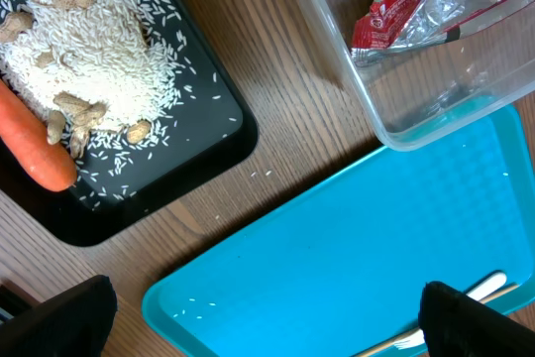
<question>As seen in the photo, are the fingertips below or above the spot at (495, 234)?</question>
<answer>Below</answer>
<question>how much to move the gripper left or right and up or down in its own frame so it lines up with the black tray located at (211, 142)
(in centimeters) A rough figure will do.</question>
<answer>5cm left; 2cm down</answer>
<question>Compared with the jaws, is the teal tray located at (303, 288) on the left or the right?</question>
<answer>Right</answer>
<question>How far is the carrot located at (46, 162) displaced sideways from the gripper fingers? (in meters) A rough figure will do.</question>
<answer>0.17m left</answer>
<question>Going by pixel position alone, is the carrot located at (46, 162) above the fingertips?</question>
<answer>Yes</answer>
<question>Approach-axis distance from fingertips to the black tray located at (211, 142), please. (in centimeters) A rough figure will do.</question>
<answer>Approx. 19cm</answer>
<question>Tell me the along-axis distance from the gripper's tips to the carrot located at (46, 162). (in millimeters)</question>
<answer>Approx. 150mm</answer>
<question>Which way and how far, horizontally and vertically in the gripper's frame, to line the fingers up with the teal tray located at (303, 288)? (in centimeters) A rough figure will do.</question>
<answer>4cm right; 20cm down</answer>
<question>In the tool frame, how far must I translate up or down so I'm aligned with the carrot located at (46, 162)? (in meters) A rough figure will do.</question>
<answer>0.02m down</answer>
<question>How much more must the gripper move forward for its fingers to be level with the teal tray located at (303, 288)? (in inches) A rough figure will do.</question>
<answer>Approx. 8in</answer>
